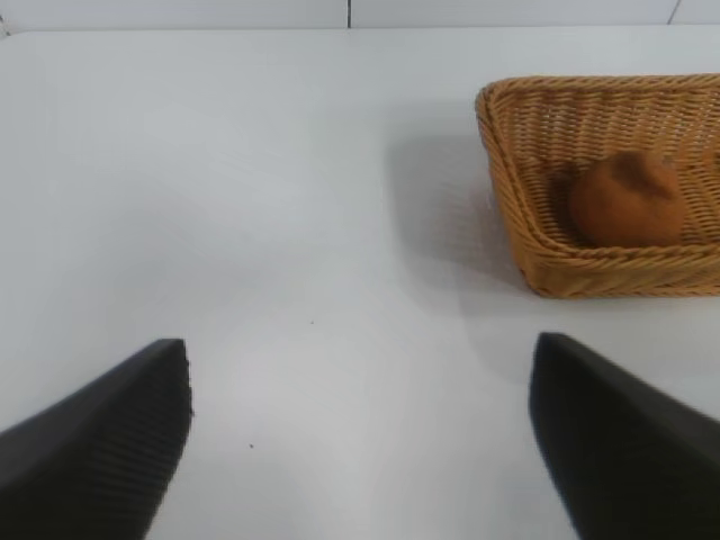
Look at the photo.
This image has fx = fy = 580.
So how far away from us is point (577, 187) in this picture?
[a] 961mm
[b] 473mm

b

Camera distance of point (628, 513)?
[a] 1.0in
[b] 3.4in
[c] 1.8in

b

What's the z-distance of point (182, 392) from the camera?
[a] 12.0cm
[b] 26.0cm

a

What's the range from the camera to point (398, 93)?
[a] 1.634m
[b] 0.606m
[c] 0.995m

b

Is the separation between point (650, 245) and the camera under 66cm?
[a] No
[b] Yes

b

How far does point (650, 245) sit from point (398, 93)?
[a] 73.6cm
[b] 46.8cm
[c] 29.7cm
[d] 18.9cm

c

